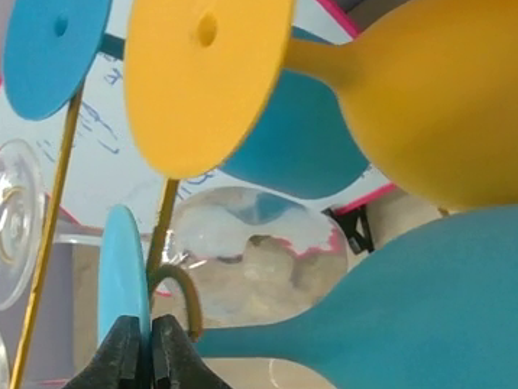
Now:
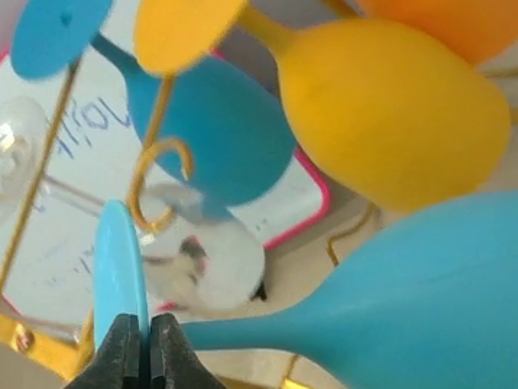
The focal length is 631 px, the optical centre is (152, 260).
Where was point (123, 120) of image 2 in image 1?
hidden
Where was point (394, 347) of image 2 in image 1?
moved
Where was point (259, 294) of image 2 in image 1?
[362, 245]
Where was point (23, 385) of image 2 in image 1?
hidden
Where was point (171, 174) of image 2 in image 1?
[228, 177]
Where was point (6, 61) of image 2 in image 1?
out of view
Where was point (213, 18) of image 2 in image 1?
[218, 106]
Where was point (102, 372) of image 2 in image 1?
on the gripper
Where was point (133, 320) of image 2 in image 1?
on the gripper
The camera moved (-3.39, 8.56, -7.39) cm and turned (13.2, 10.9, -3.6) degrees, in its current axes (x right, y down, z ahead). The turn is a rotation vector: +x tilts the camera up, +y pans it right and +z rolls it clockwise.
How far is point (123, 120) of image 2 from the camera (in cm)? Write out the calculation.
Match in image 1: hidden, so can't triangulate
Depth ≈ 57.4 cm
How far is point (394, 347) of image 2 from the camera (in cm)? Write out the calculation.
Match in image 1: it moved, so can't triangulate
Depth ≈ 16.5 cm
